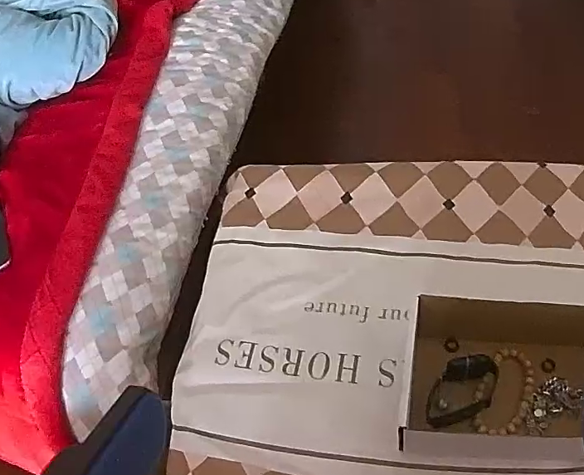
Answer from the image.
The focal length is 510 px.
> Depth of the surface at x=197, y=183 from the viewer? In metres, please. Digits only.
0.682
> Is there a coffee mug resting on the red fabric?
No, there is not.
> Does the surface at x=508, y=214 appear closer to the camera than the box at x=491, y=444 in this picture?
no
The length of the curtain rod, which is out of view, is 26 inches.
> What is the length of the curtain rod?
The curtain rod is 26 inches long.
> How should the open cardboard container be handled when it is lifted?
Keep it level and upright.
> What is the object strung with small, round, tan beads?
A beaded bracelet
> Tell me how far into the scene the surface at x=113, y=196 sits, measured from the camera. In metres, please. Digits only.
0.622
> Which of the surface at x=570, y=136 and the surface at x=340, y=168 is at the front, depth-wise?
surface at x=340, y=168
